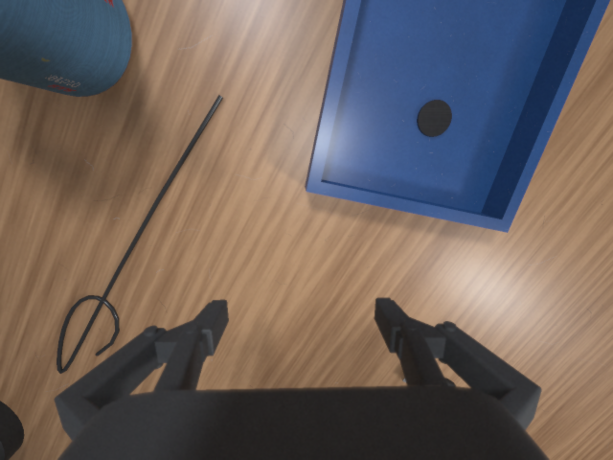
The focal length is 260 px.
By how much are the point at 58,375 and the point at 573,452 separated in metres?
0.516

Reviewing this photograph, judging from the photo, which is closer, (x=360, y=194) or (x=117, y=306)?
(x=360, y=194)

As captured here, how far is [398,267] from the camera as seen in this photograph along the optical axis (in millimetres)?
210

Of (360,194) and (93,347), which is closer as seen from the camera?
(360,194)

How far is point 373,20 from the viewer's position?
15.8cm

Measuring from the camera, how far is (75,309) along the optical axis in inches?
8.08

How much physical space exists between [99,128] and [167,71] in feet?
0.194

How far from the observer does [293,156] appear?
18.2 cm

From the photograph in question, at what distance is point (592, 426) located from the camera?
0.273 metres

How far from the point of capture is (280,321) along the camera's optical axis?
0.219 metres

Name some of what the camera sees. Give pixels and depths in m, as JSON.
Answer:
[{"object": "coin", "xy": [434, 118], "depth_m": 0.174}, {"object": "tray", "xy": [460, 65], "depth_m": 0.168}]

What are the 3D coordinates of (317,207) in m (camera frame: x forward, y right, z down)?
(0.193, 0.008, -0.017)

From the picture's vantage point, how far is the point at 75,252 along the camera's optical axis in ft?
0.638

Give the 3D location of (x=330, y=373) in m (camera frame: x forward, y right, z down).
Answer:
(0.237, 0.022, 0.130)

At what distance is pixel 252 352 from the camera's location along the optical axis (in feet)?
0.744

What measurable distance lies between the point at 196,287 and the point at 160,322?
0.046 metres

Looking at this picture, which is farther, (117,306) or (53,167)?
(117,306)
